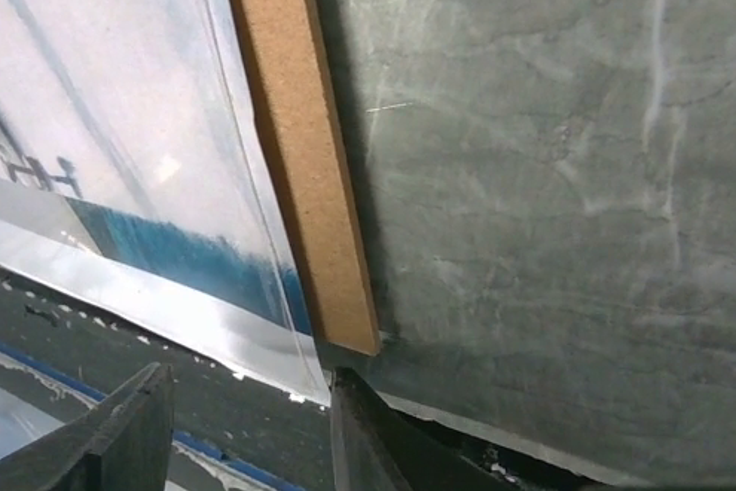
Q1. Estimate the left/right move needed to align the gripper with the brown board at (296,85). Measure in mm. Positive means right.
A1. +9

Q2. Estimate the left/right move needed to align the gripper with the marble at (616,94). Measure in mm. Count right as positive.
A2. +46

